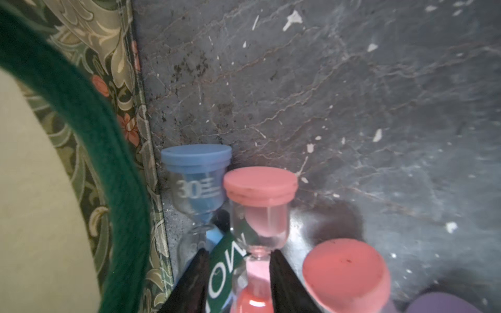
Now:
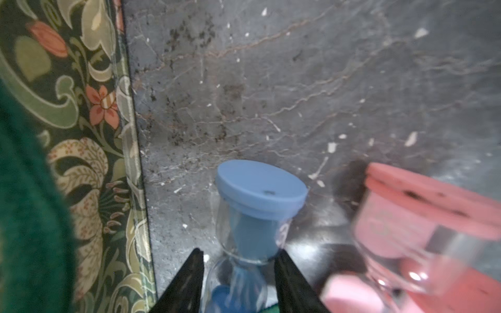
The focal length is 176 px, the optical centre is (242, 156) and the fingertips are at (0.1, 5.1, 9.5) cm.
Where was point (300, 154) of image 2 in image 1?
[284, 156]
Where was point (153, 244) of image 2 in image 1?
[170, 242]
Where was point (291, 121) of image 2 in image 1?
[274, 129]
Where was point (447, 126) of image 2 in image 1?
[407, 122]
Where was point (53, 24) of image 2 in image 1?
[100, 74]
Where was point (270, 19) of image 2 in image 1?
[249, 49]
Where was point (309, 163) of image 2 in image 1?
[293, 163]
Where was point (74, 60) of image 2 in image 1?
[112, 97]
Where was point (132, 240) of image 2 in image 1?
[152, 239]
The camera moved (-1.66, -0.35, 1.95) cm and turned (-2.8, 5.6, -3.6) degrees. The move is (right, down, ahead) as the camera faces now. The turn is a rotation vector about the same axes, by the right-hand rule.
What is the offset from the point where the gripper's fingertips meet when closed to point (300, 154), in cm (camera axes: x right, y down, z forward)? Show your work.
Match in image 1: (284, 156)
Lens distortion: small
Without the rotation = (284, 156) rotated by (2.8, -5.6, 3.6) degrees = (266, 150)
Shift in x = 266 - 300 = -34 px
Pixels from centre = 266 - 242 = 24 px
Depth = (focal length * move right - pixels from centre * move ahead) / shift = (176 * (-1.66) - 24 * 1.95) / (-34) = (-292.16 - 46.8) / (-34) = -338.96 / (-34) = 10.0 cm
Right of the camera = (x - centre x) * depth / focal length = (300 - 242) * 10.0 / 176 = 3.3 cm
Down from the camera = (y - centre y) * depth / focal length = (154 - 156) * 10.0 / 176 = -0.1 cm
From the fingertips = (right, down, depth) - fingertips = (3.3, -0.1, 10.0) - (0.1, 5.1, 9.5) = (3.2, -5.2, 0.5) cm
If I closed now, would that point be between the fingertips? no
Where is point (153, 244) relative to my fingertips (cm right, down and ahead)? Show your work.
Match in image 1: (170, 242)
Lens distortion: small
Without the rotation = (170, 242) rotated by (2.8, -5.6, 3.6) degrees = (146, 230)
Shift in y = 230 - 244 = -14 px
Pixels from centre = 230 - 156 = 74 px
Depth = (focal length * move down - pixels from centre * move ahead) / shift = (176 * (-0.35) - 74 * 1.95) / (-14) = (-61.6 - 144.3) / (-14) = -205.9 / (-14) = 14.7 cm
Right of the camera ≈ -7.4 cm
Down from the camera ≈ 6.8 cm
From the fingertips = (right, down, depth) - fingertips = (-7.4, 6.8, 14.7) - (0.1, 5.1, 9.5) = (-7.5, 1.7, 5.2) cm
If I closed now, would that point be between the fingertips? no
